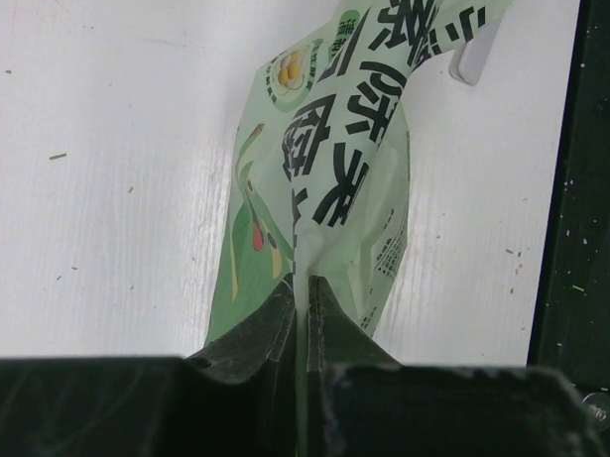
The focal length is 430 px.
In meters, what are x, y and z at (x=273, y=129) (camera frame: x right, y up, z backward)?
(-0.014, 0.046, -0.201)

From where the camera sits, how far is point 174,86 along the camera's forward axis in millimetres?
293

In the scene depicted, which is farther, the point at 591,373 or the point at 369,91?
the point at 591,373

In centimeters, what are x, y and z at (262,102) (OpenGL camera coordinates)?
(-2.0, 6.1, -21.0)

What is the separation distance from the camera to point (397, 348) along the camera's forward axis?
0.306 metres

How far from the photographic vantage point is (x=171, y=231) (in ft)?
0.971

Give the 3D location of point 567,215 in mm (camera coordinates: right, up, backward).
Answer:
(195, 10, -309)

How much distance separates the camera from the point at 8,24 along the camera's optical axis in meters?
0.286

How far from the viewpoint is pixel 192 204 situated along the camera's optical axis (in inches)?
11.66

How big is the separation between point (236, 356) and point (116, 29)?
0.934 ft

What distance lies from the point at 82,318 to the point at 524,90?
1.143 ft

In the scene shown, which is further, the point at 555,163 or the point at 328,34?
the point at 555,163

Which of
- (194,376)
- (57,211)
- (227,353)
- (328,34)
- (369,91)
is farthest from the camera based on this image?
(57,211)

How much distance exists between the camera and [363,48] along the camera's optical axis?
0.408 feet

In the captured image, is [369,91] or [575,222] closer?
[369,91]

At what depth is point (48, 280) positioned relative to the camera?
0.962 ft

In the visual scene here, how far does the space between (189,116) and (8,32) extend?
12.7 cm

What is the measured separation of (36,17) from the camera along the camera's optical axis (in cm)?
28.7

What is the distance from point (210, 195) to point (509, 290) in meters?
0.225

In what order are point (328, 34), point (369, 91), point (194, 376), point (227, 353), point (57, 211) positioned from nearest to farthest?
point (194, 376), point (227, 353), point (369, 91), point (328, 34), point (57, 211)

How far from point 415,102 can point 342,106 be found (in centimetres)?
20.0

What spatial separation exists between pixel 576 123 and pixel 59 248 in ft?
1.235

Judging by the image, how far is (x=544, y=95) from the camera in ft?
1.001
